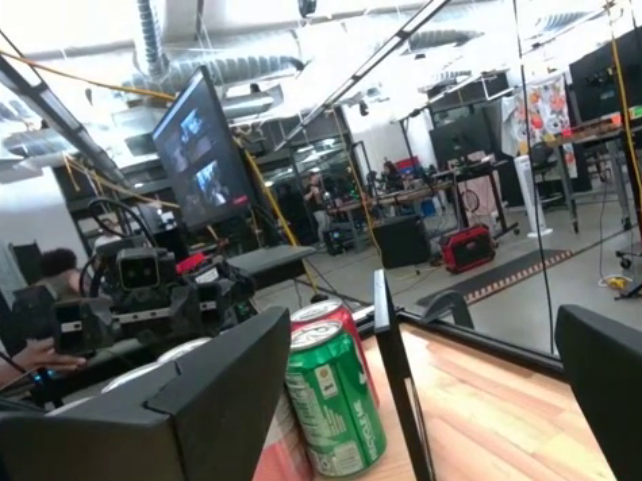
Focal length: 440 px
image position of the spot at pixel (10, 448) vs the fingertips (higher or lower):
lower
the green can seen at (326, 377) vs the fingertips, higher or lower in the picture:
lower
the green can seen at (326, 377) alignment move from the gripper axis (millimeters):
left by 58 / down by 161
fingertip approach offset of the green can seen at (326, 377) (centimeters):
19
